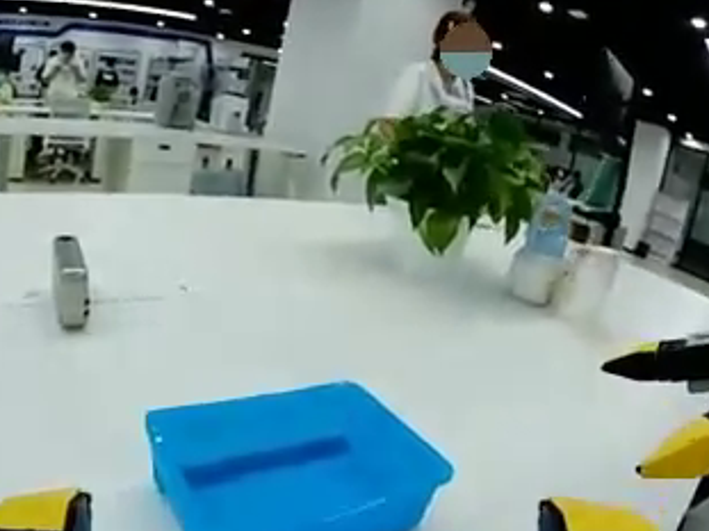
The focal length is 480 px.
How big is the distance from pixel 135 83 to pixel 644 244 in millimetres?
6069

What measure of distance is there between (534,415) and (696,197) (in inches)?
218.20

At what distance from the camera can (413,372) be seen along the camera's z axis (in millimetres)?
517

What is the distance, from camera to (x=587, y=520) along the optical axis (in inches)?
3.43

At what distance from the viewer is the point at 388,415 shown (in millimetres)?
335

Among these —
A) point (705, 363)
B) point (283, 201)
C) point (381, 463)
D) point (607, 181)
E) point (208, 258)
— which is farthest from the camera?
point (607, 181)

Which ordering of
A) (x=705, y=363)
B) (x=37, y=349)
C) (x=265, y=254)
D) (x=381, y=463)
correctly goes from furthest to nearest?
(x=265, y=254) → (x=37, y=349) → (x=381, y=463) → (x=705, y=363)

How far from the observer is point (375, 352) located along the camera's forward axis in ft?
1.791

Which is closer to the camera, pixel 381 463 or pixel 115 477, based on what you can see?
pixel 115 477

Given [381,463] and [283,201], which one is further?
[283,201]

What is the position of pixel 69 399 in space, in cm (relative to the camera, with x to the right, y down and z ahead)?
(-23.1, 11.1, 33.1)

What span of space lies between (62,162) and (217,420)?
4.454m

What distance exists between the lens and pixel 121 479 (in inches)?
10.71

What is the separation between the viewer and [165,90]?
299.0cm

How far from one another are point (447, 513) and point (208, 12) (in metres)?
5.476

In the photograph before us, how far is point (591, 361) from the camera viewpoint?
64.1 centimetres

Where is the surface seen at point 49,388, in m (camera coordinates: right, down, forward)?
(-0.254, 0.104, 0.334)

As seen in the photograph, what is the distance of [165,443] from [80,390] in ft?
0.421

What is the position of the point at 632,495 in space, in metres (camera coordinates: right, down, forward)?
(0.262, 0.211, 0.354)

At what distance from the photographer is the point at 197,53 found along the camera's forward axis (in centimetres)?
471.1

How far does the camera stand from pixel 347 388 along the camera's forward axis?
0.361 m

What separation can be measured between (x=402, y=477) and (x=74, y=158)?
4.521 metres

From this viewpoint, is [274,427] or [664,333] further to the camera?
[664,333]
